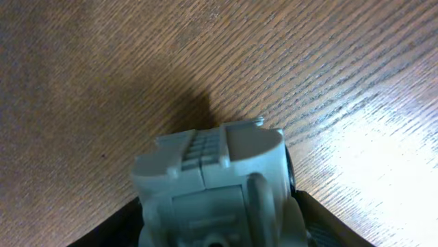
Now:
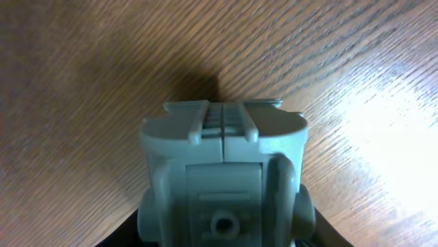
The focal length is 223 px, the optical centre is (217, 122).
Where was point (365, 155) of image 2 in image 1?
[356, 206]
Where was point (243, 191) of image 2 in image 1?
moved
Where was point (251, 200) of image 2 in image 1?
moved
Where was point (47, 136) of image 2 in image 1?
[50, 183]
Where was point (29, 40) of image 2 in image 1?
[44, 95]
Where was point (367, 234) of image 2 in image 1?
out of view
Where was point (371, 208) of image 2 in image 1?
out of view
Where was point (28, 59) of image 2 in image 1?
[41, 111]
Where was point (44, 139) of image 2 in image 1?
[46, 186]
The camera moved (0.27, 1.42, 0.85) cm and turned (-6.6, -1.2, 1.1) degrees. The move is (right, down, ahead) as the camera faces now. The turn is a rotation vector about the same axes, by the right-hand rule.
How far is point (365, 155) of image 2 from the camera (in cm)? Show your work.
In image 1: (356, 206)
Lens distortion: small
With the camera's turn undone = (356, 206) rotated by (6.6, 1.2, -1.1) degrees = (359, 176)
Shift in y = 176 - 155 = 21 px
Pixels from centre = 176 - 122 = 54 px
Depth = (focal length * move down - pixels from centre * move ahead) / shift = (223 * 1.42 - 54 * 0.85) / 21 = (316.66 - 45.9) / 21 = 270.76 / 21 = 12.9 cm
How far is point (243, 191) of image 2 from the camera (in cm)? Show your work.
In image 1: it moved, so can't triangulate
Depth by eye ≈ 6.0 cm
